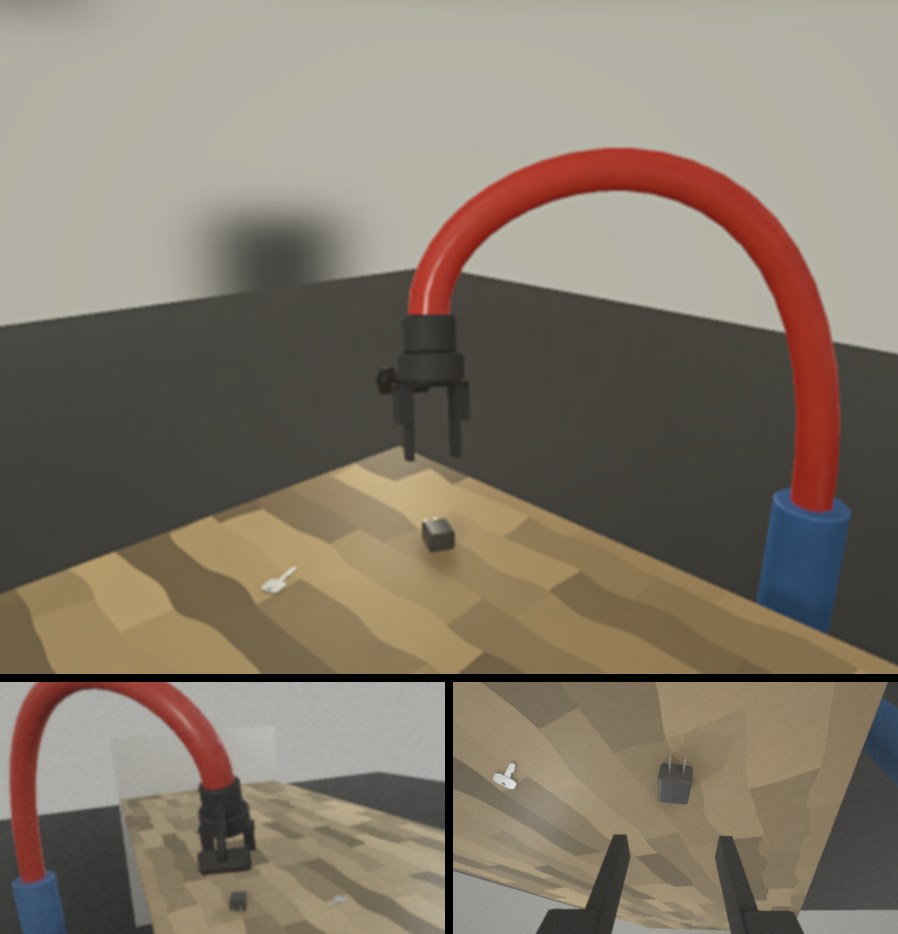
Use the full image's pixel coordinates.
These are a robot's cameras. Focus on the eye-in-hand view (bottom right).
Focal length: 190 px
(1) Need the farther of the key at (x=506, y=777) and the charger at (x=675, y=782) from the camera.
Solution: key
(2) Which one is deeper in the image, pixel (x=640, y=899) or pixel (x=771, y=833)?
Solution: pixel (x=640, y=899)
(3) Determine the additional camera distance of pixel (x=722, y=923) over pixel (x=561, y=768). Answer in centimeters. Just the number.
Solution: 71.6
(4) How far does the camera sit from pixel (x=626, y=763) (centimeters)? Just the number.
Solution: 18.7
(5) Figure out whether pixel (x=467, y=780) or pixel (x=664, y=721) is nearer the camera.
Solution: pixel (x=664, y=721)
